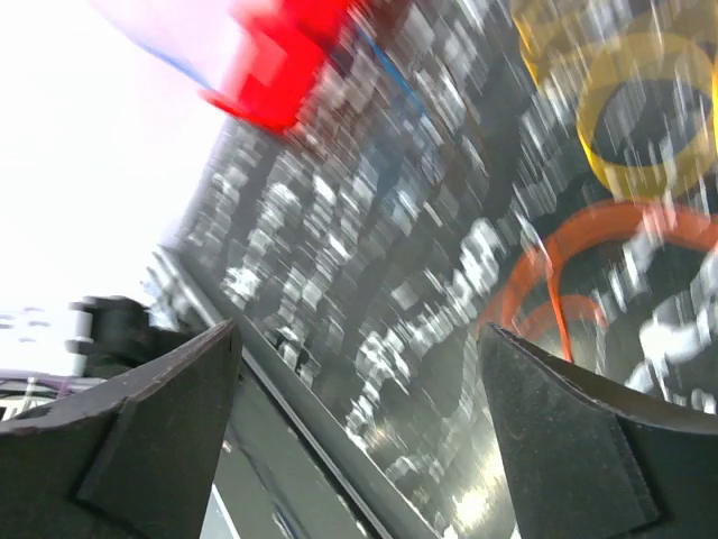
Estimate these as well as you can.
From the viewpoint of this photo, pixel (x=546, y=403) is 9.6 centimetres away.
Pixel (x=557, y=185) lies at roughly 29.1 centimetres from the camera.
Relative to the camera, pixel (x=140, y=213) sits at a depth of 74.5 centimetres.
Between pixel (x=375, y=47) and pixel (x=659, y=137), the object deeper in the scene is pixel (x=375, y=47).
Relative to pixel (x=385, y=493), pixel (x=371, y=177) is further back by 9.4 centimetres.
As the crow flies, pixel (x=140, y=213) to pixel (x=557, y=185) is 68.3 centimetres.
